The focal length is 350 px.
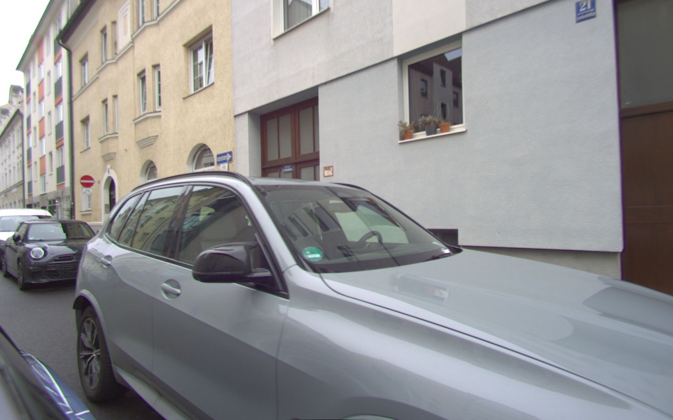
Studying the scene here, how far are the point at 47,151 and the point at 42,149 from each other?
2815 millimetres

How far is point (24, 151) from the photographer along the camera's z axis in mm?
31236

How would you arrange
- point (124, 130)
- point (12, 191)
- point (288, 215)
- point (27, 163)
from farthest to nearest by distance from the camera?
point (12, 191)
point (27, 163)
point (124, 130)
point (288, 215)

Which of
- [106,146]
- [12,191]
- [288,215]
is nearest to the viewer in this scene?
[288,215]

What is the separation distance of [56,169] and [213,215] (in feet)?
88.1

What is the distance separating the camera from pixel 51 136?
78.7 feet

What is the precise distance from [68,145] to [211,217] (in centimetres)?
2381

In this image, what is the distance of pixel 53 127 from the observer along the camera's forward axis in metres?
23.5

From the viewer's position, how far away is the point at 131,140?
46.1 ft

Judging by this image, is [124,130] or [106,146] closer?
[124,130]

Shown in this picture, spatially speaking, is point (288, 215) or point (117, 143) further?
point (117, 143)

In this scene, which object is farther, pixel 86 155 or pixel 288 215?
pixel 86 155

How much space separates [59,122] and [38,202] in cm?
842

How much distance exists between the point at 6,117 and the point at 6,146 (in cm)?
335

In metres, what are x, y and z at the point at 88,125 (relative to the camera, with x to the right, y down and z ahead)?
(-13.12, -4.37, 18.92)

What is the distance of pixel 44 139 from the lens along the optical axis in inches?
1015

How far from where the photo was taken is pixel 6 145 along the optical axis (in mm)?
39791

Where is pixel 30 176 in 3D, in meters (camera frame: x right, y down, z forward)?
(-25.81, -2.69, 30.02)

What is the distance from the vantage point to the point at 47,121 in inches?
976

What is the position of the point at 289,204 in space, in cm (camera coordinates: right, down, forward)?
(-22, -2, 182)

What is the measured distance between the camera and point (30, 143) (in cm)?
3000

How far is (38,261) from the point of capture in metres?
7.06

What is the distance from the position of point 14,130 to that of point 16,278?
39.7 meters
